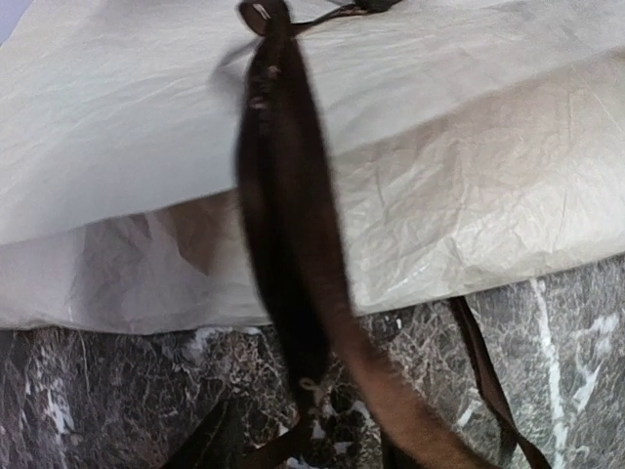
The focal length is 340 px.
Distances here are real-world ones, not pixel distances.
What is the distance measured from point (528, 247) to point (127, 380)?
17.8 cm

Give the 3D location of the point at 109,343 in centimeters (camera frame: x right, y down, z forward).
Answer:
(-9.7, 5.4, 14.2)

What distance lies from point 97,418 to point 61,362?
0.131 ft

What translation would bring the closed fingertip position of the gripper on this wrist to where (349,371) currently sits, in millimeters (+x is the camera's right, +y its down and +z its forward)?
(14, -3, 25)

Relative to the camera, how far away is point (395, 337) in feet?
0.39

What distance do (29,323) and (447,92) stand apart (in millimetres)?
219

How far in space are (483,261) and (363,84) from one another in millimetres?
77

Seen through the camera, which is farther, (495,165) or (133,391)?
(133,391)

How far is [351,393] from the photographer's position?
116 mm

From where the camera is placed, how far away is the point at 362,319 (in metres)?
0.12

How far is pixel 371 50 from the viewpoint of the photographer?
12.0 cm

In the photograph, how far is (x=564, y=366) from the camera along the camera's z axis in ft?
0.32

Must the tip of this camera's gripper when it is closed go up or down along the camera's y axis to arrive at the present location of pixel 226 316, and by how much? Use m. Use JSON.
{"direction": "up", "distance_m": 0.027}

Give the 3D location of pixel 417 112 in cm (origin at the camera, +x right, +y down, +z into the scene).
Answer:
(4.2, -4.5, 11.4)

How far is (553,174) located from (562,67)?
0.06 meters

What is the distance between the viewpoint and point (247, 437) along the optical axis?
0.07 meters

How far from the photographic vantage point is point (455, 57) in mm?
118

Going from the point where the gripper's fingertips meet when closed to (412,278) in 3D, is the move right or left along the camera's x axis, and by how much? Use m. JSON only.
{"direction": "right", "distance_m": 0.032}

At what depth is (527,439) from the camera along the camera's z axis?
0.09 m

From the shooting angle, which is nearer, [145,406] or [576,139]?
[576,139]

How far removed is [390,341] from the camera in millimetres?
118

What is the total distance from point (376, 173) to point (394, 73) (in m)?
0.04

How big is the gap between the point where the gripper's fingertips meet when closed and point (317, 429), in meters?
0.03

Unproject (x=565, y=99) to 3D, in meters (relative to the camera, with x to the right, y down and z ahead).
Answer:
(0.118, -0.061, 0.110)
